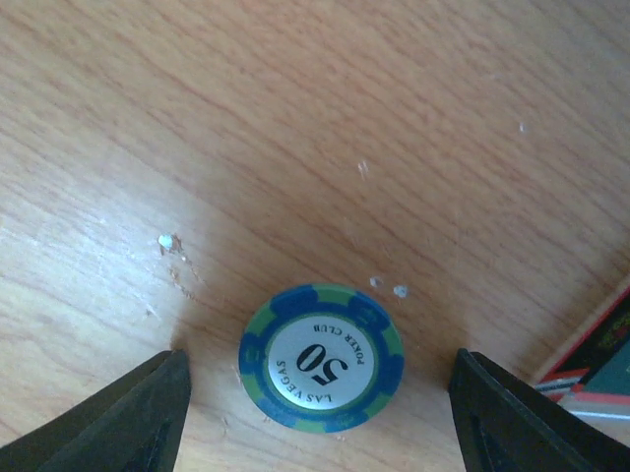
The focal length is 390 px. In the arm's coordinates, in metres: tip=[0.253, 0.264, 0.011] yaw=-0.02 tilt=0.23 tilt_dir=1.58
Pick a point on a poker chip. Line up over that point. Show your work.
Poker chip: at (322, 361)
Where the gripper would land: (319, 371)
Offset right in the image ≈ 0.001 m
Offset up in the image ≈ 0.004 m
Image right, in the arm's axes = (cos(yaw), sin(yaw)) = (cos(-0.02), sin(-0.02)) = (1.000, -0.020)
Image up, in the arm's axes = (-sin(yaw), cos(yaw)) = (0.020, 1.000)
Move = offset right × image right + offset up × image up = 0.001 × (1.000, -0.020) + 0.004 × (0.020, 1.000) = (0.001, 0.004) m
Target = tip + move = (0.253, 0.264) + (0.001, 0.004) = (0.254, 0.268) m
Distance to move = √(0.001² + 0.004²) = 0.004 m
Lined up already (within 0.02 m)? 0.004 < 0.02, so yes
